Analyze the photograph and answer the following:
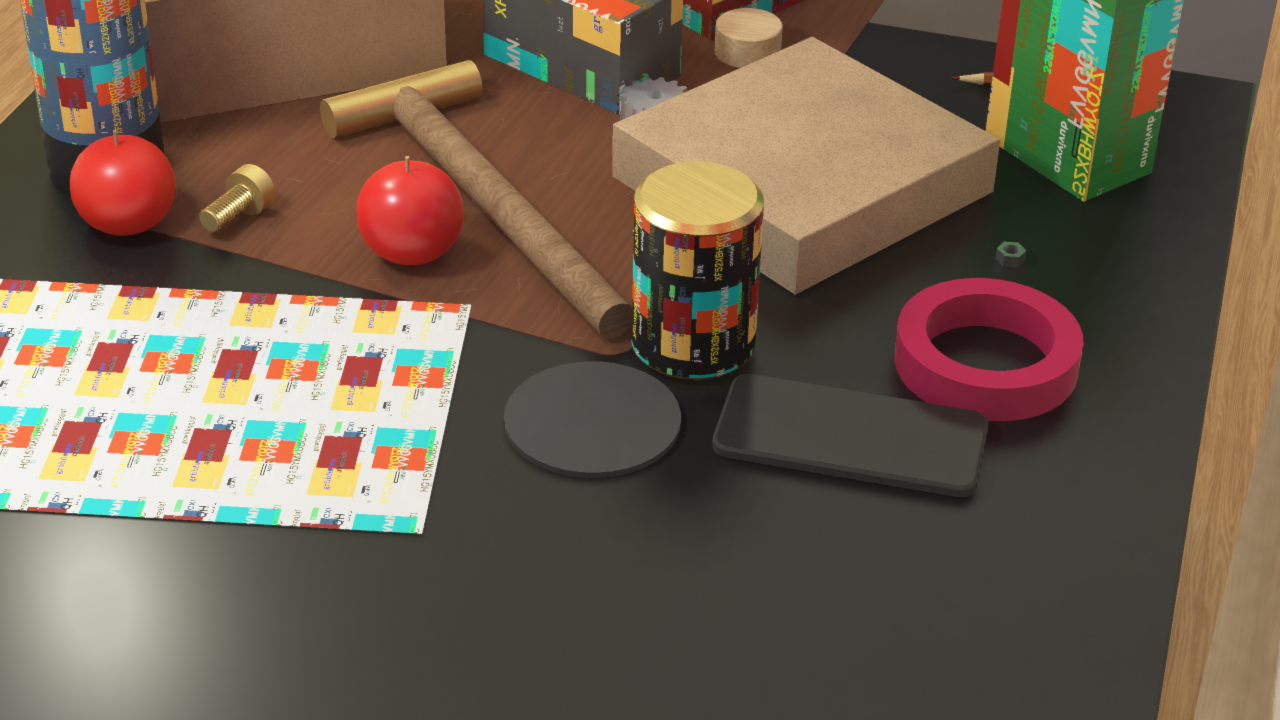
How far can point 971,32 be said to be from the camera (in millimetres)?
1981

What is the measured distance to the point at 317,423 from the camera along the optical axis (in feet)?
4.255

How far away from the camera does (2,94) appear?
9.172ft

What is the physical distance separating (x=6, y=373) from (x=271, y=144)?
0.283m

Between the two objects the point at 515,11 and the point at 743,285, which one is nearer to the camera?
the point at 743,285

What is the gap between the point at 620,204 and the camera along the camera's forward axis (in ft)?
4.862

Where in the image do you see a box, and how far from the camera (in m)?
(818, 155), 1.456 m

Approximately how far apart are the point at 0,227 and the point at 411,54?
312 millimetres

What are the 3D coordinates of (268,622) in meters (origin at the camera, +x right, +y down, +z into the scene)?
(-0.191, 0.135, 1.170)

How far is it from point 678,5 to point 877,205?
0.811 feet

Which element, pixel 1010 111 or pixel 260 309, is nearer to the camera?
pixel 260 309

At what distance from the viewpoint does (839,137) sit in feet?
4.834

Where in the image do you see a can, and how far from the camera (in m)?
(696, 269), 1.282 m

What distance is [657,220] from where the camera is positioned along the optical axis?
4.184ft

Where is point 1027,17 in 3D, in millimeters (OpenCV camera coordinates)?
(252, -223, 1478)

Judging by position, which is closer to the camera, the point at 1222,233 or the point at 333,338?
the point at 333,338

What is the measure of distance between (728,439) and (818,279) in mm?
174

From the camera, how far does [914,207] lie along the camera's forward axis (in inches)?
56.96

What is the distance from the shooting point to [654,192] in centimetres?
129.4
